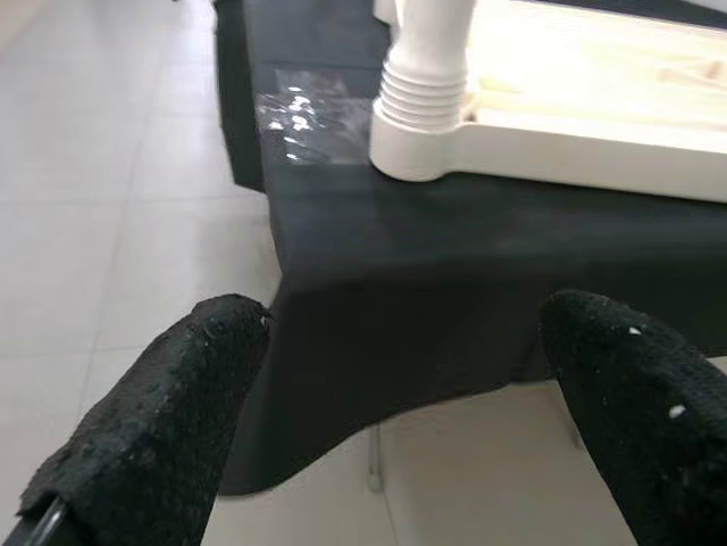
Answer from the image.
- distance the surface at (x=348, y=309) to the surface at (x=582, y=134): 7.3 inches
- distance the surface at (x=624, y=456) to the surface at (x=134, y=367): 3.0 inches
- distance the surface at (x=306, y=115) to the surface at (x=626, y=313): 12.3 inches
